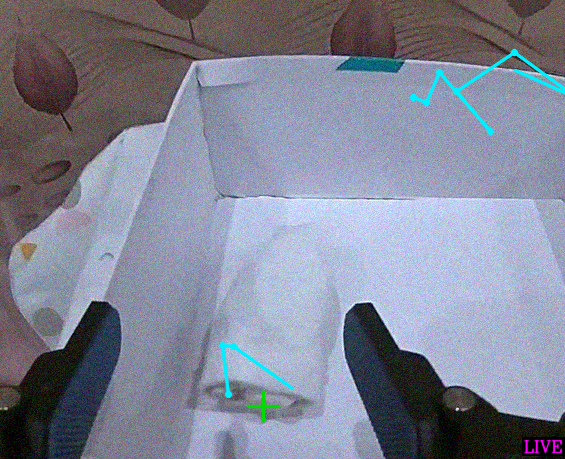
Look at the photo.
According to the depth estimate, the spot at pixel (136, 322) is 18.5 centimeters from the camera.
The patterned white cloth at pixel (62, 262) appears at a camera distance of 40.8 centimeters.
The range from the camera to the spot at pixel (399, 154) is 30.3 centimeters.
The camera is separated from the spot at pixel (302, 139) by 29.8 centimeters.
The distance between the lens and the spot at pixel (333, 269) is 30.0 centimeters.
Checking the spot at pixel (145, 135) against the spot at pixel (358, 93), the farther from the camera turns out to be the spot at pixel (145, 135).
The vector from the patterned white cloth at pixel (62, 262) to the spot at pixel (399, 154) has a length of 32.7 centimeters.
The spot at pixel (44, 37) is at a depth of 33.5 centimeters.
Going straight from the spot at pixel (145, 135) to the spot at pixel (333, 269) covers 20.9 centimeters.
